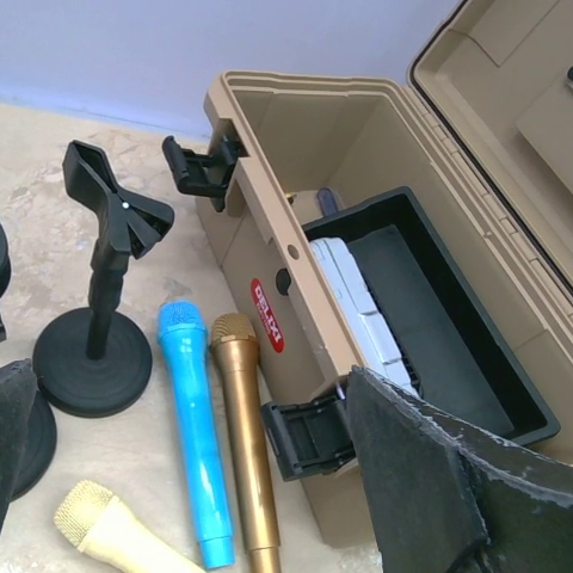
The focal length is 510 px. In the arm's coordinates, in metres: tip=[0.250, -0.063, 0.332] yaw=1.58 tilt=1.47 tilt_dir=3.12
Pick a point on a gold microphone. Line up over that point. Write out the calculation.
Gold microphone: at (234, 340)
Where the gripper would land: (109, 546)
Gap right in the image ≈ 0.097 m
Gap up in the image ≈ 0.183 m
Image right, in the arm's axes = (cos(yaw), sin(yaw)) = (cos(1.58), sin(1.58)) = (-0.009, 1.000)
Image up, in the arm's axes = (-sin(yaw), cos(yaw)) = (-1.000, -0.009)
Move = gap right * image right + gap up * image up = 0.097 * (-0.009, 1.000) + 0.183 * (-1.000, -0.009) = (-0.184, 0.095) m
New position = tip + move = (0.250, -0.063) + (-0.184, 0.095) = (0.066, 0.032) m
Distance to move = sqrt((-0.184)^2 + 0.095^2) = 0.207 m
Lined up before moving (within 0.02 m)? 0.207 >= 0.02, so no
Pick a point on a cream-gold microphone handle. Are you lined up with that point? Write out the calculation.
Cream-gold microphone handle: at (121, 543)
Where the gripper would land: (109, 546)
Gap right in the image ≈ 0.008 m
Gap up in the image ≈ 0.002 m
Image right, in the arm's axes = (cos(yaw), sin(yaw)) = (cos(1.58), sin(1.58)) = (-0.009, 1.000)
Image up, in the arm's axes = (-sin(yaw), cos(yaw)) = (-1.000, -0.009)
Move = gap right * image right + gap up * image up = 0.008 * (-0.009, 1.000) + 0.002 * (-1.000, -0.009) = (-0.002, 0.008) m
New position = tip + move = (0.250, -0.063) + (-0.002, 0.008) = (0.248, -0.055) m
Distance to move = sqrt((-0.002)^2 + 0.008^2) = 0.008 m
Lined up (within 0.02 m)? 0.008 < 0.02, so yes
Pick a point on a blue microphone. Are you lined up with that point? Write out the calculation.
Blue microphone: at (180, 325)
Where the gripper would land: (109, 546)
Gap right in the image ≈ 0.043 m
Gap up in the image ≈ 0.189 m
Image right, in the arm's axes = (cos(yaw), sin(yaw)) = (cos(1.58), sin(1.58)) = (-0.009, 1.000)
Image up, in the arm's axes = (-sin(yaw), cos(yaw)) = (-1.000, -0.009)
Move = gap right * image right + gap up * image up = 0.043 * (-0.009, 1.000) + 0.189 * (-1.000, -0.009) = (-0.189, 0.041) m
New position = tip + move = (0.250, -0.063) + (-0.189, 0.041) = (0.061, -0.022) m
Distance to move = sqrt((-0.189)^2 + 0.041^2) = 0.193 m
Lined up (within 0.02 m)? 0.193 >= 0.02, so no
